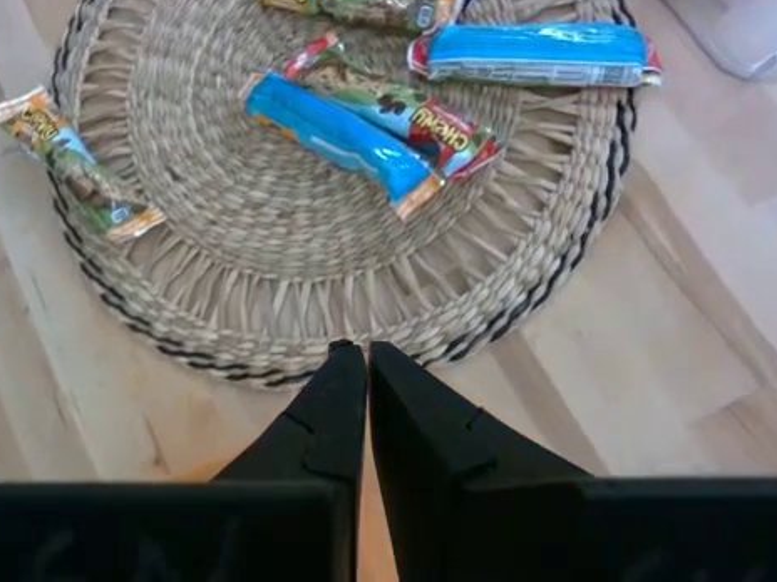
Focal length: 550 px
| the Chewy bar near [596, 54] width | 3.1 cm |
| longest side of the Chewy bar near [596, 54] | 12.7 cm |
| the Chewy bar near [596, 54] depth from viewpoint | 28.2 cm |
